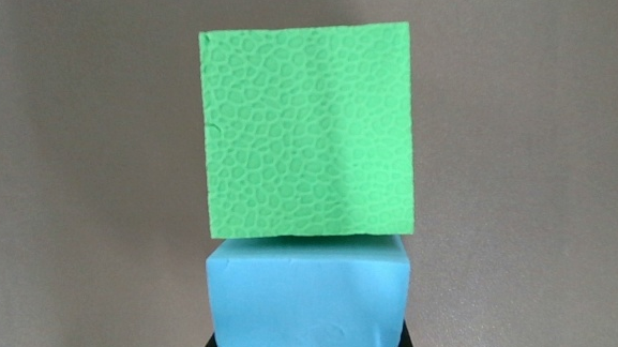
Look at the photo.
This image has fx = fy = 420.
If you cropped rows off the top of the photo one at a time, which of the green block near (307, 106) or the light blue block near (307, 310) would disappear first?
the green block

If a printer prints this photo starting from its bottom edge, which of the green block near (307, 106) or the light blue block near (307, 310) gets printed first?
the light blue block

